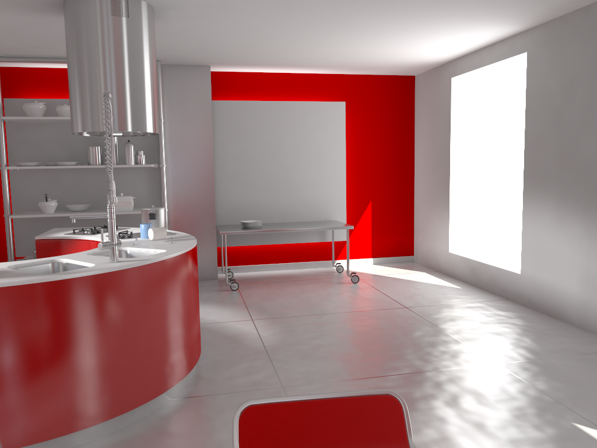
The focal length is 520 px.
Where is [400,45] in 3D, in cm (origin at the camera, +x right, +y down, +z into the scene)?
(105, -184, 531)

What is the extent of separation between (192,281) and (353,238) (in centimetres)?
411

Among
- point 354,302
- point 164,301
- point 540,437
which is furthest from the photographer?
point 354,302

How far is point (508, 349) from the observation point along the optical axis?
12.6 feet

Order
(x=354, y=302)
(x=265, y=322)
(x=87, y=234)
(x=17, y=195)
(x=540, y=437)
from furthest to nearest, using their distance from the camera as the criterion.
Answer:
1. (x=17, y=195)
2. (x=354, y=302)
3. (x=265, y=322)
4. (x=87, y=234)
5. (x=540, y=437)

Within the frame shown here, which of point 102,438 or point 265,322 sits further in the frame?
point 265,322

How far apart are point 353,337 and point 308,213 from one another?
2738 mm

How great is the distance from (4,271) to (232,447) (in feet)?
4.69

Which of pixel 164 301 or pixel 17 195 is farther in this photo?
pixel 17 195

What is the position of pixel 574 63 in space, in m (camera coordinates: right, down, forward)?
(2.26, -1.31, 4.23)

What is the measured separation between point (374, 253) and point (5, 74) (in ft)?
16.8

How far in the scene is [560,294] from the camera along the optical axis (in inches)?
177

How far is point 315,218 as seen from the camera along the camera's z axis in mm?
6707

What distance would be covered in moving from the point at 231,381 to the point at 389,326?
5.36 ft

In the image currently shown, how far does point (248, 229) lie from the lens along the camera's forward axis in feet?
19.3

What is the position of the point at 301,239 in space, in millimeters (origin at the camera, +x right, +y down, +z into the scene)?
(34, 200, 6692)

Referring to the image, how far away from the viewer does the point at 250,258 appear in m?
6.88

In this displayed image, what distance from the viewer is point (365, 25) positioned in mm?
4559

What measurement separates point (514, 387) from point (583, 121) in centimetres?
229

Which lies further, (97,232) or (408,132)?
(408,132)

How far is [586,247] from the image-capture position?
4183 mm

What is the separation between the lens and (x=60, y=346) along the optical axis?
2.47m

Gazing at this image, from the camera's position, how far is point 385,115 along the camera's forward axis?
7.08m
